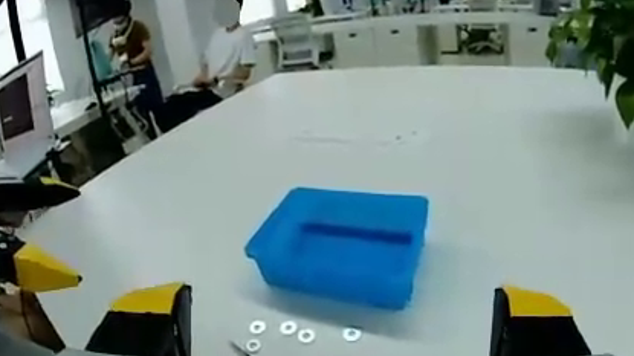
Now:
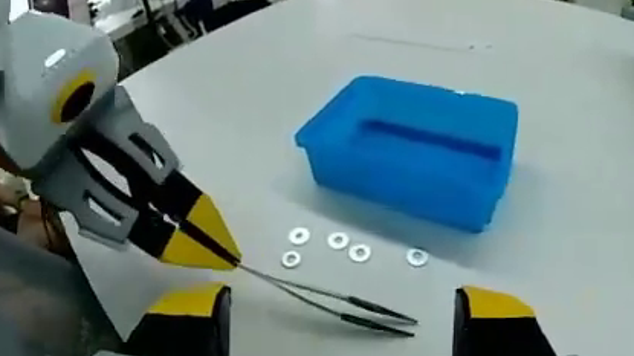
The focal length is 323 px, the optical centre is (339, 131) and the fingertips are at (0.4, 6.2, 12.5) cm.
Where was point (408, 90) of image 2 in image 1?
[335, 197]
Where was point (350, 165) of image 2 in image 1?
[291, 269]
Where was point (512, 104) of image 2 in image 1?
[423, 198]
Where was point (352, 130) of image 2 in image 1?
[292, 235]
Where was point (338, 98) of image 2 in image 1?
[278, 209]
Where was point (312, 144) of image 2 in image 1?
[260, 255]
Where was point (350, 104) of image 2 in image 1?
[289, 213]
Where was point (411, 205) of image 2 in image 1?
[343, 294]
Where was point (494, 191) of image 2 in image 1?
[403, 277]
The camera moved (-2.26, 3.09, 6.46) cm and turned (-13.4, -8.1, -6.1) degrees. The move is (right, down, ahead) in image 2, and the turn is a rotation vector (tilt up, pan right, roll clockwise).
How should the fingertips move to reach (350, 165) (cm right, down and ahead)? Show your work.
Same point in image 1: (291, 269)
Lens distortion: too large to triangulate
Depth by eye: about 24.7 cm
Right of the camera = (x - centre x) * depth / focal length = (350 - 339) * 24.7 / 323 = 0.8 cm
Down from the camera = (y - centre y) * depth / focal length = (165 - 131) * 24.7 / 323 = 2.6 cm
From the fingertips = (right, down, depth) - fingertips = (0.8, 2.6, 24.7) - (0.4, 6.2, 12.5) = (0.4, -3.6, 12.2) cm
Would the fingertips close on that exact spot? no
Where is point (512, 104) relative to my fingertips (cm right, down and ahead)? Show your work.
Same point in image 1: (423, 198)
Lens distortion: too large to triangulate
Depth by eye: about 25.8 cm
Right of the camera: about 15.4 cm
Down from the camera: about -2.4 cm
From the fingertips = (right, down, depth) - fingertips = (15.4, -2.4, 25.8) - (0.4, 6.2, 12.5) = (15.0, -8.6, 13.3) cm
Would the fingertips close on that exact spot? no
